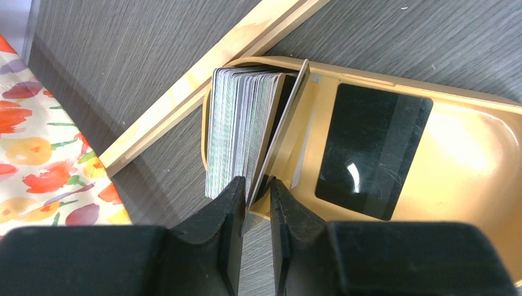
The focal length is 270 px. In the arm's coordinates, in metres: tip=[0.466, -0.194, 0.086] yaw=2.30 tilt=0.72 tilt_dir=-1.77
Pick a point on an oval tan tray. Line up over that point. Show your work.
Oval tan tray: pixel (468, 135)
Going straight down, the gripper lands at: (294, 152)
Gap right in the image ~ 0.101 m
Gap up in the image ~ 0.026 m
Image right, in the arm's axes = (cos(yaw), sin(yaw)) = (cos(2.30), sin(2.30)) = (-0.666, 0.746)
Image up, in the arm's axes = (-sin(yaw), cos(yaw)) = (-0.746, -0.666)
Move = gap right * image right + gap up * image up = 0.101 * (-0.666, 0.746) + 0.026 * (-0.746, -0.666) = (-0.087, 0.058) m
Target = tip + move = (0.466, -0.194) + (-0.087, 0.058) = (0.379, -0.136) m
Distance to move = sqrt((-0.087)**2 + 0.058**2) = 0.105 m
Already lined up (within 0.02 m)? 0.105 >= 0.02, so no
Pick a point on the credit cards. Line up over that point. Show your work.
Credit cards: pixel (237, 123)
Going straight down, the gripper lands at: (294, 152)
Gap right in the image ~ -0.015 m
Gap up in the image ~ 0.031 m
Image right, in the arm's axes = (cos(yaw), sin(yaw)) = (cos(2.30), sin(2.30)) = (-0.666, 0.746)
Image up, in the arm's axes = (-sin(yaw), cos(yaw)) = (-0.746, -0.666)
Move = gap right * image right + gap up * image up = -0.015 * (-0.666, 0.746) + 0.031 * (-0.746, -0.666) = (-0.013, -0.032) m
Target = tip + move = (0.466, -0.194) + (-0.013, -0.032) = (0.453, -0.226) m
Distance to move = sqrt((-0.013)**2 + (-0.032)**2) = 0.035 m
Already lined up (within 0.02 m)? 0.035 >= 0.02, so no
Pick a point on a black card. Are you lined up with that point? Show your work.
Black card: pixel (369, 148)
Going straight down, the gripper lands at: (294, 152)
Gap right in the image ~ 0.052 m
Gap up in the image ~ 0.011 m
Image right, in the arm's axes = (cos(yaw), sin(yaw)) = (cos(2.30), sin(2.30)) = (-0.666, 0.746)
Image up, in the arm's axes = (-sin(yaw), cos(yaw)) = (-0.746, -0.666)
Move = gap right * image right + gap up * image up = 0.052 * (-0.666, 0.746) + 0.011 * (-0.746, -0.666) = (-0.043, 0.031) m
Target = tip + move = (0.466, -0.194) + (-0.043, 0.031) = (0.423, -0.163) m
Distance to move = sqrt((-0.043)**2 + 0.031**2) = 0.053 m
Lined up (within 0.02 m)? 0.053 >= 0.02, so no
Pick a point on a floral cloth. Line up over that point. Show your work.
Floral cloth: pixel (37, 154)
Going straight down, the gripper lands at: (294, 152)
Gap right in the image ~ -0.215 m
Gap up in the image ~ -0.014 m
Image right, in the arm's axes = (cos(yaw), sin(yaw)) = (cos(2.30), sin(2.30)) = (-0.666, 0.746)
Image up, in the arm's axes = (-sin(yaw), cos(yaw)) = (-0.746, -0.666)
Move = gap right * image right + gap up * image up = -0.215 * (-0.666, 0.746) + (-0.014) * (-0.746, -0.666) = (0.154, -0.151) m
Target = tip + move = (0.466, -0.194) + (0.154, -0.151) = (0.620, -0.345) m
Distance to move = sqrt(0.154**2 + (-0.151)**2) = 0.216 m
Already lined up (within 0.02 m)? 0.216 >= 0.02, so no
